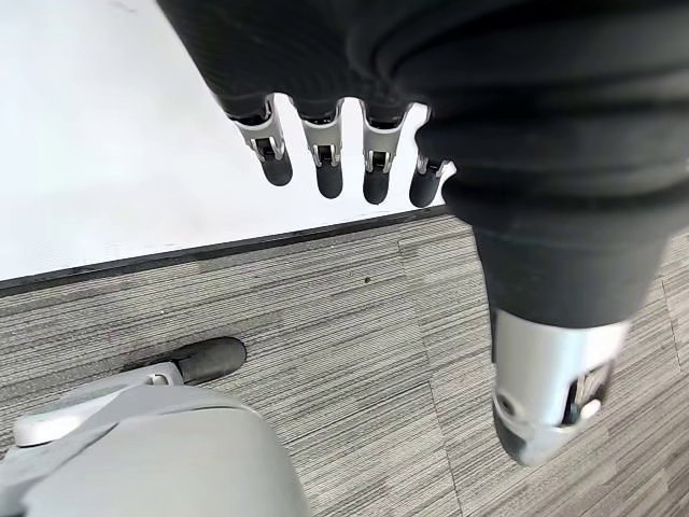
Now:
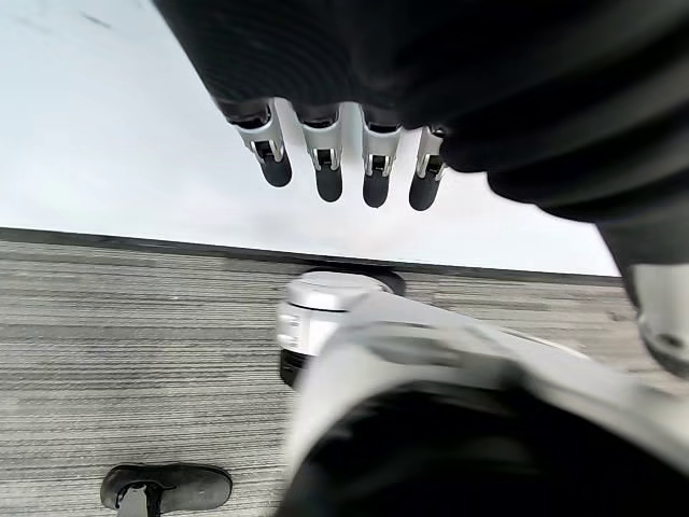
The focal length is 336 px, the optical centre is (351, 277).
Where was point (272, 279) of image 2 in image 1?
[250, 268]
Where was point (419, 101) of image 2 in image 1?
on the gripper
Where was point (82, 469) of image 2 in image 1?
hidden
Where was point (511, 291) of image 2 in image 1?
hidden
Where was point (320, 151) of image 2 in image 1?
on the gripper
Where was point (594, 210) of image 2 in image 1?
on the gripper
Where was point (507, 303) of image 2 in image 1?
hidden
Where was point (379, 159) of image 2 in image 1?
on the gripper
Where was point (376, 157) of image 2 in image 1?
on the gripper
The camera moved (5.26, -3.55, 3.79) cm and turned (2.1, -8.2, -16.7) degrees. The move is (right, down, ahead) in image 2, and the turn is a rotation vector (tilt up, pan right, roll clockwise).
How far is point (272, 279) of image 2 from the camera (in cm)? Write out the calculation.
Match in image 1: (250, 268)
Lens distortion: small
Corrected for the turn = (250, 268) rotated by (-2.1, 8.2, 16.7) degrees = (305, 259)
Shift in x = 305 - 272 = 33 px
Pixels from centre = 305 - 351 = -46 px
Depth = (focal length × move right - pixels from centre × move ahead) / shift = (336 × 5.26 - (-46) × 3.79) / 33 = (1767.36 - (-174.34)) / 33 = 1941.7 / 33 = 58.8 cm
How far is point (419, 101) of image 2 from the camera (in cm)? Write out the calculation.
Match in image 1: it moves with the camera, so can't triangulate
Depth by eye ≈ 6.2 cm
